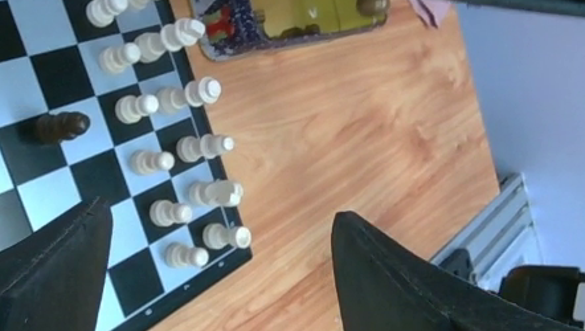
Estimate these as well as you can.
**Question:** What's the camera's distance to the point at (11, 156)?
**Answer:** Depth: 28.0 cm.

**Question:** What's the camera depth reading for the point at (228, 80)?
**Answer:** 42.5 cm or so.

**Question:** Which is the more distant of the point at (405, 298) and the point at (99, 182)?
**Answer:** That would be the point at (99, 182).

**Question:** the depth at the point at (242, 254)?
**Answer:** The depth is 39.9 cm.

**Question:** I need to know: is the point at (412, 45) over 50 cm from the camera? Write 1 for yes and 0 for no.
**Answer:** 1

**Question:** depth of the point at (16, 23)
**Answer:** It's 28.8 cm away.

